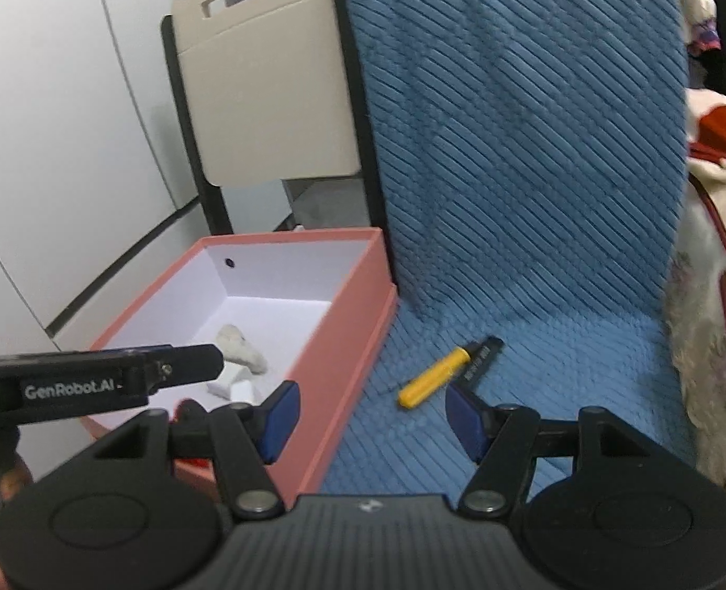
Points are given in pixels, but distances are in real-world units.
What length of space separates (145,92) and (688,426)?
969 mm

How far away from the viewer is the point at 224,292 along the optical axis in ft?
2.116

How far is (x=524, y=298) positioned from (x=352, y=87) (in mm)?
324

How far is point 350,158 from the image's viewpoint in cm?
46.3

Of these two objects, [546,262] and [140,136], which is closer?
[546,262]

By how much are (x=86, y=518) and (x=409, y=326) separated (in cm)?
46.3

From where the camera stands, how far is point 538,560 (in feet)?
0.132

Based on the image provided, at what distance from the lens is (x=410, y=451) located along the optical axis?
1.157 ft

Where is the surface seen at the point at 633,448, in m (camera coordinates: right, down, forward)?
(0.059, 0.034, 0.065)

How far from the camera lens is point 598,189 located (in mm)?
355

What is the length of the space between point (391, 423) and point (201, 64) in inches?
22.20

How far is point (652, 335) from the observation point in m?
0.377

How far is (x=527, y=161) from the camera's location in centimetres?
37.4

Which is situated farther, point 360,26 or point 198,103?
point 198,103

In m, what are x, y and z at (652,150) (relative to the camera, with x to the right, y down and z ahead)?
(0.302, -0.151, 0.301)

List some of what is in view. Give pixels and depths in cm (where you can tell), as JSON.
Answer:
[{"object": "glossy yellow-and-black plastic marker", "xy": [446, 373]}, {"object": "ribbed blue knitted cloth", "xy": [522, 182], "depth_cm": 38.9}, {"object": "blue blanket", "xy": [548, 234], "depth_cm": 40.5}]

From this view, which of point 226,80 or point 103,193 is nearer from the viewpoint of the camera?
point 226,80

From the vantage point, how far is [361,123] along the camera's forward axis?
423mm
